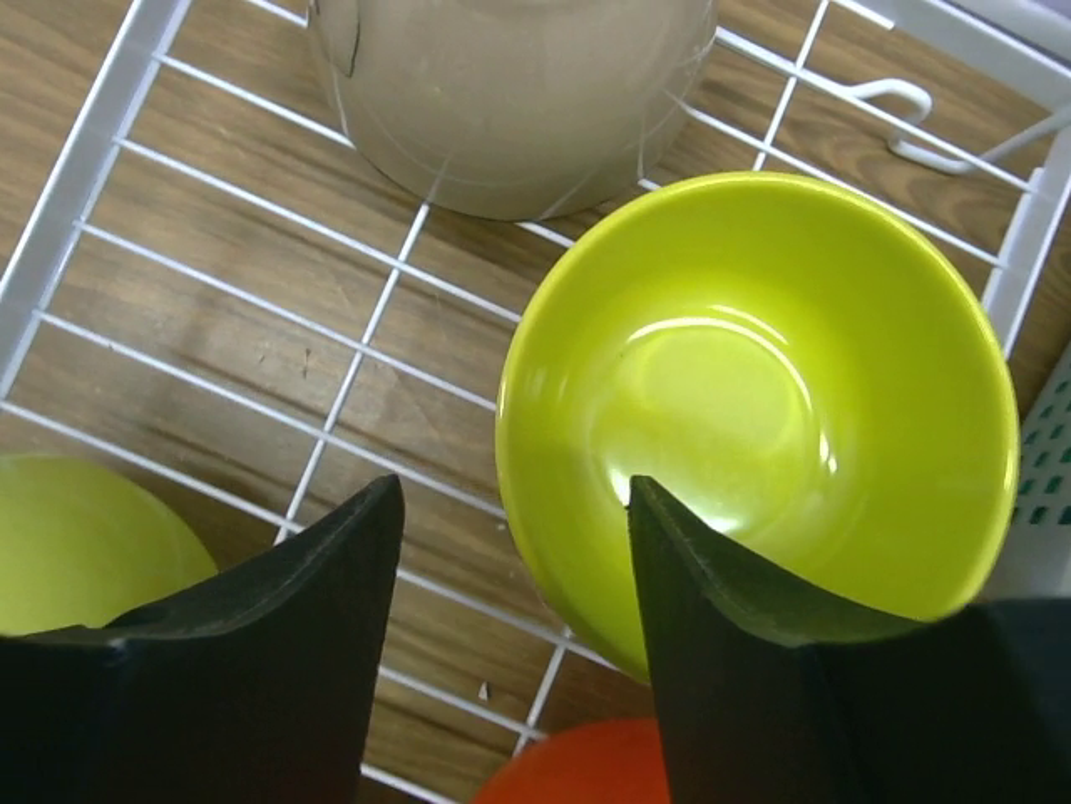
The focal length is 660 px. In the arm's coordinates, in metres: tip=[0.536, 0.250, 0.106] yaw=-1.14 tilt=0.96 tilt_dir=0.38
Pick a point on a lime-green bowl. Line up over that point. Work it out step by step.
Lime-green bowl: at (753, 342)
Where the gripper would land: (513, 492)
Gap right in the picture ≈ 0.068 m
Gap up in the picture ≈ 0.039 m
Picture right, in the arm's axes = (cos(yaw), sin(yaw)) = (cos(-1.14), sin(-1.14)) = (0.418, -0.909)
Picture up, in the arm's axes = (-sin(yaw), cos(yaw)) = (0.909, 0.418)
Move = gap right · picture right + gap up · picture up = 0.068 · (0.418, -0.909) + 0.039 · (0.909, 0.418) = (0.064, -0.046) m
Goal = tip + move = (0.536, 0.250) + (0.064, -0.046) = (0.600, 0.204) m
Length of the move = √(0.064² + (-0.046)²) = 0.079 m
Lined up to begin with (within 0.02 m)? 0.079 ≥ 0.02, so no
